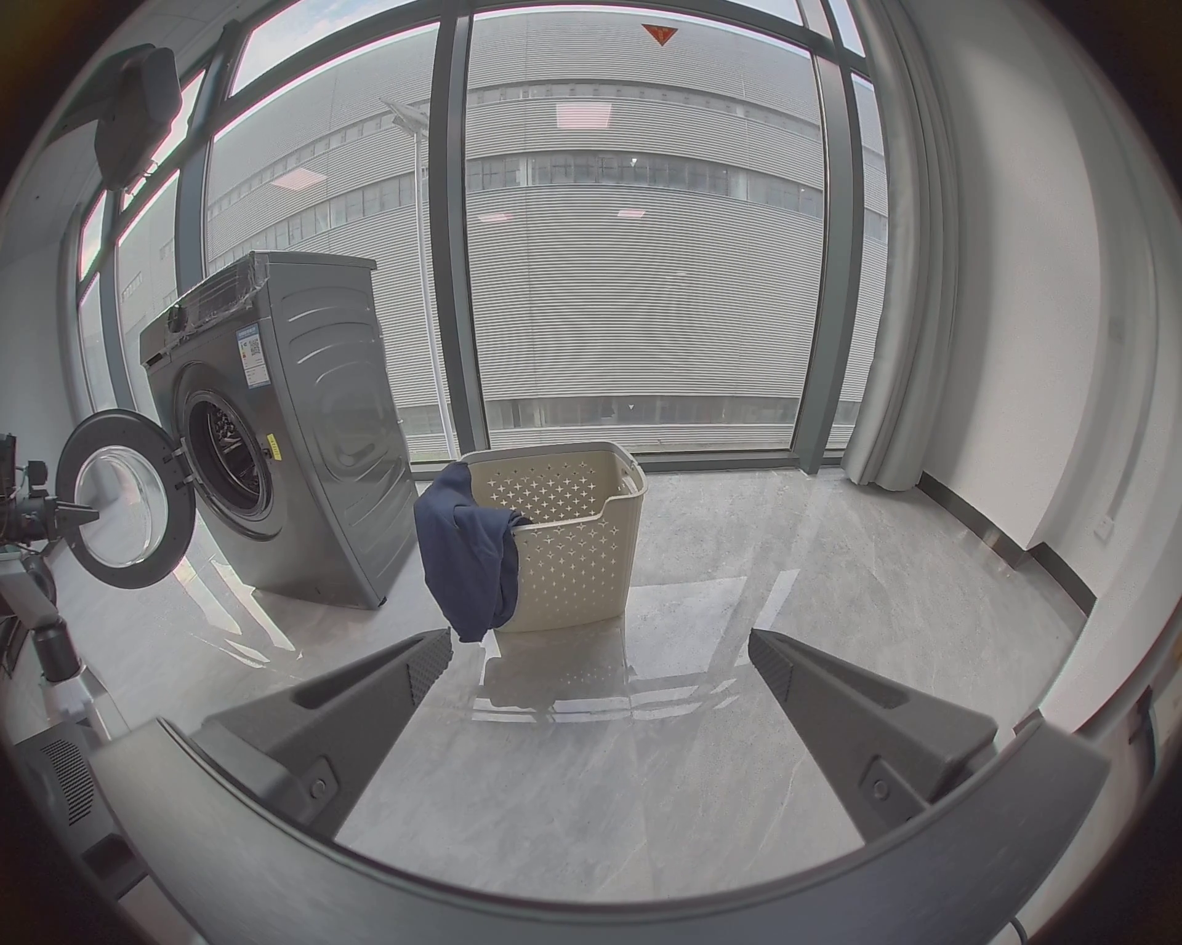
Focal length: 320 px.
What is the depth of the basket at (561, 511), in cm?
73.4
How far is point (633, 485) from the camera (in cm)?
65.3
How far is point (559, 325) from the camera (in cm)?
113.4
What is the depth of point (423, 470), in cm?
134.4
